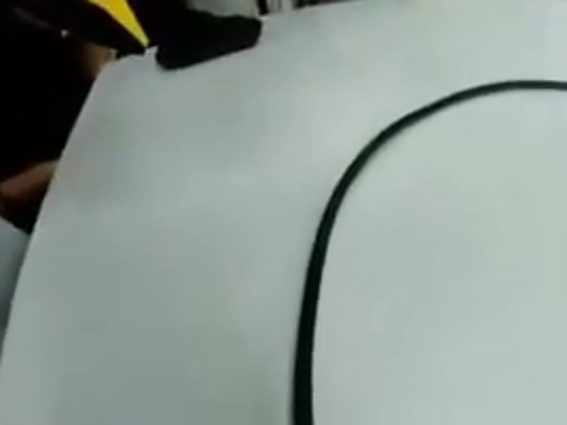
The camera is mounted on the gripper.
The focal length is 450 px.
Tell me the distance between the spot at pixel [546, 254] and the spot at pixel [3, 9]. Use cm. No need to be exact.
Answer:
roughly 31 centimeters
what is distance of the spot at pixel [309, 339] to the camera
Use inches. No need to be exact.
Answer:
roughly 6 inches
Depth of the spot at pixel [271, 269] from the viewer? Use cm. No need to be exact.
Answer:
roughly 19 centimeters
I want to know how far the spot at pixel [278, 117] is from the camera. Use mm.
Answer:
roughly 289 millimeters
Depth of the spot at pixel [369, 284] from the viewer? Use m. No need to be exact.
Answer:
roughly 0.18 meters
